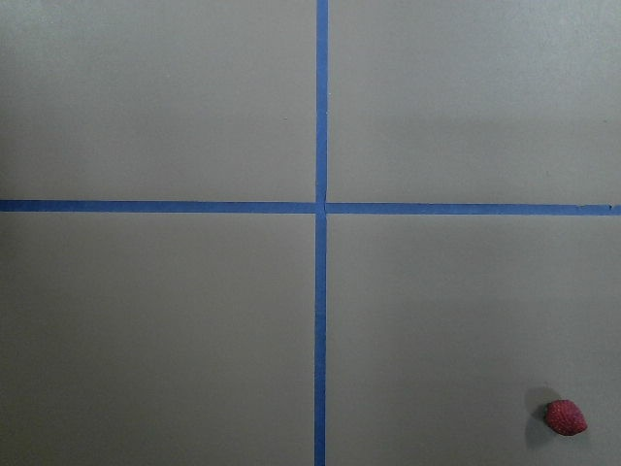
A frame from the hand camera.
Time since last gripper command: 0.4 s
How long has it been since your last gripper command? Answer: It has been 0.4 seconds since my last gripper command.
Estimate depth: the strawberry @ x=567, y=417. Measure in centimetres. Digits only. Answer: 38.4
So how far is the strawberry @ x=567, y=417 from pixel x=301, y=396? Measure in centimetres. Digits only. Answer: 22.9
How far does pixel x=74, y=244 lie from the point of view of this shot? Measure in centimetres. Digits only. Answer: 39.3
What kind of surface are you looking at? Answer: I am looking at a plain, flat grey surface.
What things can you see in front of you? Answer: I can see a small red object that looks like a strawberry and strips of blue tape on a grey surface.
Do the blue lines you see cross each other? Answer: Yes, they cross.
Is distance camera to pixel x=47, y=102 smaller than 89 cm? (Y/N) Answer: Y
